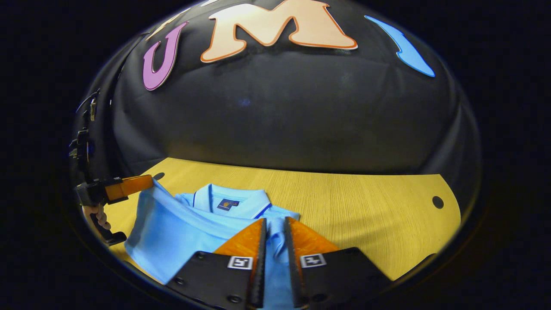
Operator: Tell me the distance from the viewpoint to the shirt seen at [172, 228].
Robot: 171 mm
Operator: Tell me the distance from the viewpoint to the collar seen at [230, 195].
Robot: 291 mm
Operator: Tell me the distance from the viewpoint to the point at [347, 143].
Robot: 291 mm
Operator: Tell me the distance from the viewpoint to the point at [221, 198].
Robot: 280 mm
Operator: Tell me the distance from the viewpoint to the point at [356, 97].
Robot: 227 mm
Operator: Tell me the distance from the viewpoint to the table seen at [366, 206].
Robot: 219 mm
